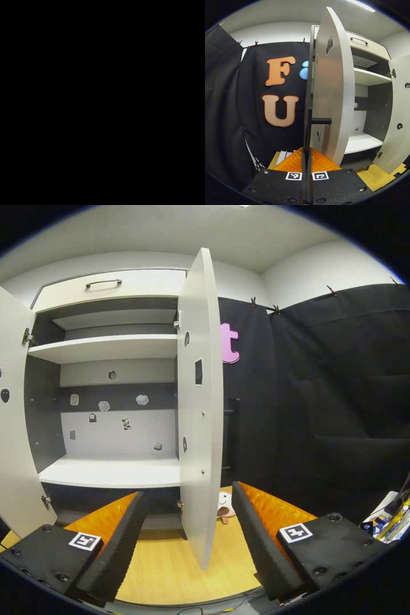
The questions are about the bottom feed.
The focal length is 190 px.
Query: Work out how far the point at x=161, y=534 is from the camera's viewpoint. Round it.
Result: The point at x=161, y=534 sits about 0.55 m away.
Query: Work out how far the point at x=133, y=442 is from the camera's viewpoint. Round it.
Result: The point at x=133, y=442 sits about 0.71 m away.
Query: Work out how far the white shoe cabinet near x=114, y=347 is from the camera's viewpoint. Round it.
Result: The white shoe cabinet near x=114, y=347 sits about 0.46 m away.
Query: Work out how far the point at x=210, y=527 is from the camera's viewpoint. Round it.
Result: The point at x=210, y=527 sits about 0.25 m away.
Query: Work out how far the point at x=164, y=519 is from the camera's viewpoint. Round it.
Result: The point at x=164, y=519 sits about 0.53 m away.
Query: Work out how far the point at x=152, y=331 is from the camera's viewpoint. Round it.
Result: The point at x=152, y=331 sits about 0.67 m away.
